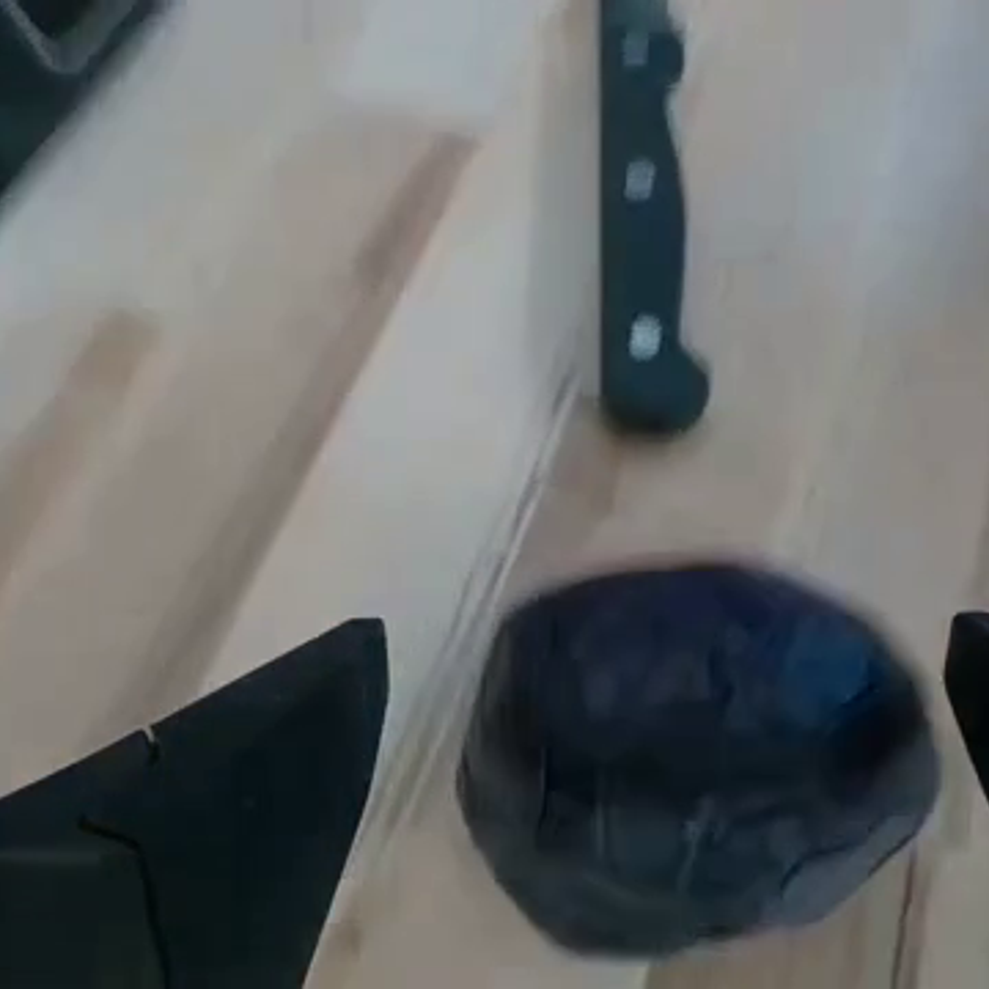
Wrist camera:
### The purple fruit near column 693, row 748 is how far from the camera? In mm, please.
97mm

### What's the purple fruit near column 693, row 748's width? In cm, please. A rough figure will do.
6cm

